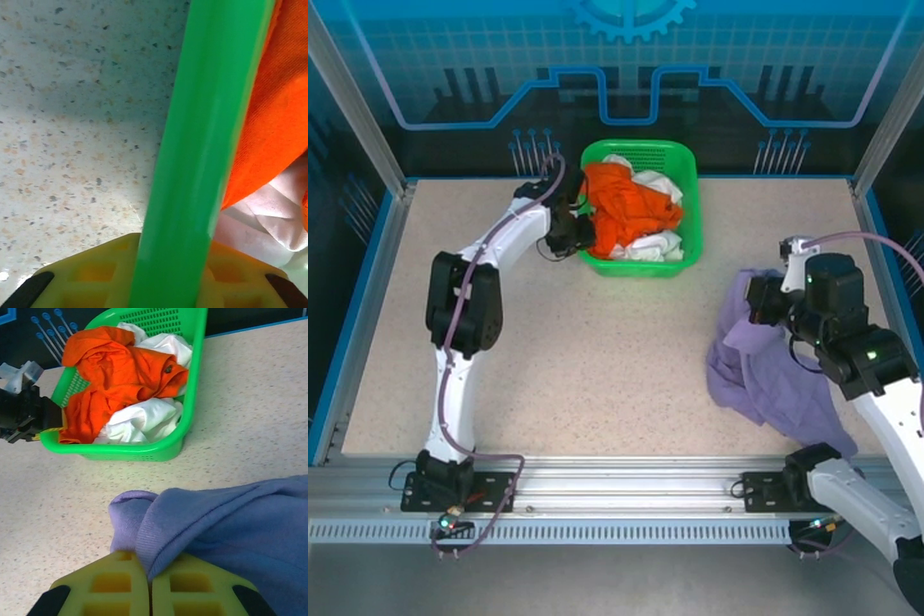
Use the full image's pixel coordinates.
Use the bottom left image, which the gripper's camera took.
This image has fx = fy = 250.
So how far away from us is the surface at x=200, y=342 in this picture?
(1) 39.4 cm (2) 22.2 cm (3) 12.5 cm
(1) 39.4 cm
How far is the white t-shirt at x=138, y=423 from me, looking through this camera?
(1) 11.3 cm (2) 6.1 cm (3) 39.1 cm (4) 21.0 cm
(3) 39.1 cm
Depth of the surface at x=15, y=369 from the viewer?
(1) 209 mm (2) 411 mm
(2) 411 mm
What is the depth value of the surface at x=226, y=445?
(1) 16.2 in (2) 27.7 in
(1) 16.2 in
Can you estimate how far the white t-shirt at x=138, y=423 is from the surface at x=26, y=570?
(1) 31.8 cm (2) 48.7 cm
(1) 31.8 cm
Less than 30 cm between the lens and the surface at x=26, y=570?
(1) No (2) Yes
(1) No
